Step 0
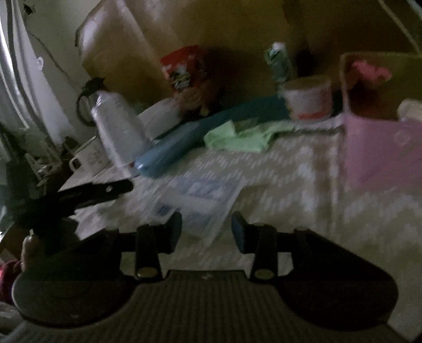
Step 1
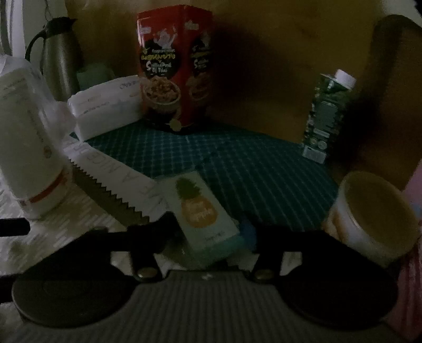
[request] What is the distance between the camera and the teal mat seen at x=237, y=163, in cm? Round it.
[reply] 23 centimetres
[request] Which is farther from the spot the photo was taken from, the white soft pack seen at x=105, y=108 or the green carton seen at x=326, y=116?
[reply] the white soft pack
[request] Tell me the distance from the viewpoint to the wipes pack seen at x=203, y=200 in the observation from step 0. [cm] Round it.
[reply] 22 centimetres
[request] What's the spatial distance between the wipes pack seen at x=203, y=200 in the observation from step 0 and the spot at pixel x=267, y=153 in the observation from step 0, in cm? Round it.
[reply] 10 centimetres
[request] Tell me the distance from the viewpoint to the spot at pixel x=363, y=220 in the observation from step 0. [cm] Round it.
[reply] 12 centimetres
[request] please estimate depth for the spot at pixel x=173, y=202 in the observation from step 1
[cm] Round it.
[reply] 15 centimetres
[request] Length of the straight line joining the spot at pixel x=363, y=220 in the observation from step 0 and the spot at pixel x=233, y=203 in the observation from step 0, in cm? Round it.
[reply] 13 centimetres
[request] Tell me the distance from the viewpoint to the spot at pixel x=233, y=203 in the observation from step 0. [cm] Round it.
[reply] 20 centimetres
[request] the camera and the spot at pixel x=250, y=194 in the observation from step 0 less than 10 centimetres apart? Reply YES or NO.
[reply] NO
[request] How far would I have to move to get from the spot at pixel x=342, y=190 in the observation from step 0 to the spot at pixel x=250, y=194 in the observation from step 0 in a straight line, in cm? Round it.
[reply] 9 centimetres
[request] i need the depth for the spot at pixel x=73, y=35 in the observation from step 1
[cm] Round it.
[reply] 32 centimetres
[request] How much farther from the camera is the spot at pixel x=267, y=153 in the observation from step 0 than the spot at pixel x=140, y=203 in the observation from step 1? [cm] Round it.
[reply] 7 centimetres
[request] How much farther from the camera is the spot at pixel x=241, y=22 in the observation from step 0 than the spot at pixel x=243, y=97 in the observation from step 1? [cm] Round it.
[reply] 6 centimetres
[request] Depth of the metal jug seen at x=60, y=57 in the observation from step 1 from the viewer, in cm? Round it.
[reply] 32 centimetres
